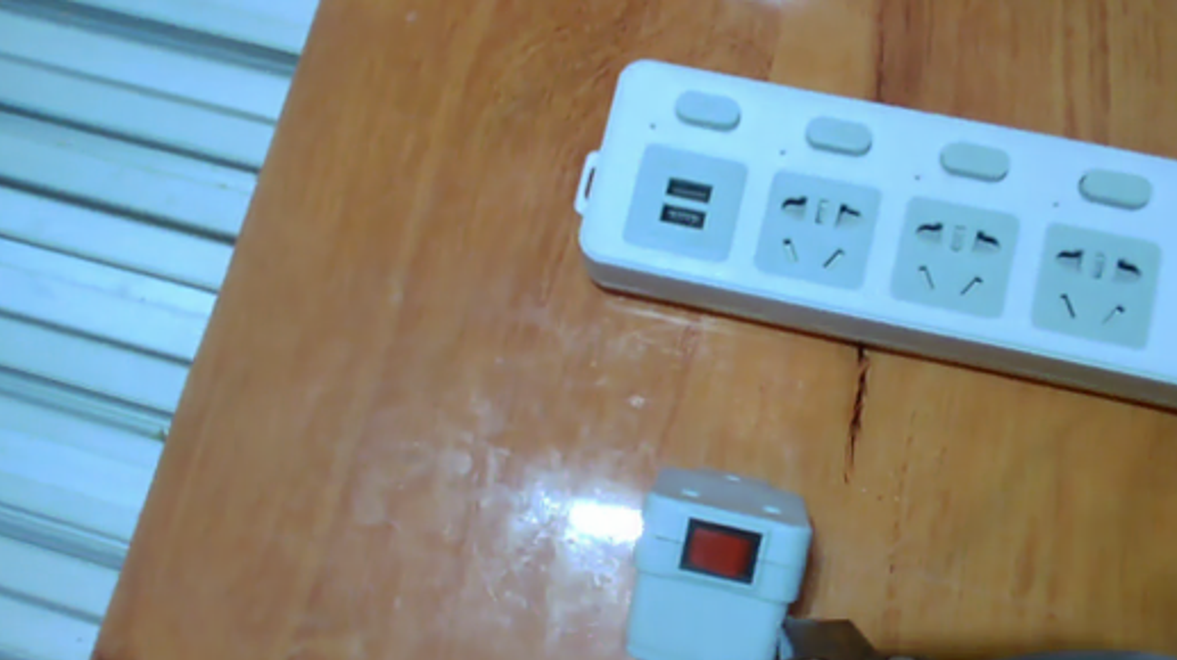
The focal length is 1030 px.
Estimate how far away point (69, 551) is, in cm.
34.5
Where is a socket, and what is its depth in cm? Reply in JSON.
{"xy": [957, 240], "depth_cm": 31.5}
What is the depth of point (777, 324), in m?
0.34
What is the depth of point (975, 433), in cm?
33.5
